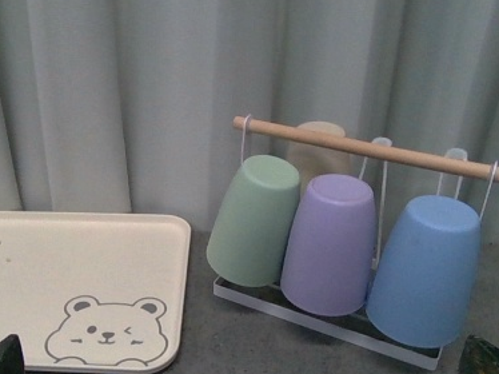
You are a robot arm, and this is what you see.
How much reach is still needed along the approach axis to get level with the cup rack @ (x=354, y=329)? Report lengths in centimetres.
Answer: Approx. 31.0 centimetres.
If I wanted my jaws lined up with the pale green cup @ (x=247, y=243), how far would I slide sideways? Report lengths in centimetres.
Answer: For the pale green cup @ (x=247, y=243): 4.5 centimetres right.
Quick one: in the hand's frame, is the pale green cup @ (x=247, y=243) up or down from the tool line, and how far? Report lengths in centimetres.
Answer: The up/down move of the end effector in its own frame that lines it up with the pale green cup @ (x=247, y=243) is 18.3 centimetres down.
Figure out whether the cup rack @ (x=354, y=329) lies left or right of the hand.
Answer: I'm going with right.
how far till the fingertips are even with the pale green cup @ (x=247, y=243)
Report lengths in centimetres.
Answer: About 33.6 centimetres, forward only.
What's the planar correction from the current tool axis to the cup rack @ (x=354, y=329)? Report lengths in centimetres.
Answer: In the gripper frame, pointing the fingers straight at the cup rack @ (x=354, y=329) calls for a shift of 14.8 centimetres right and 26.2 centimetres down.
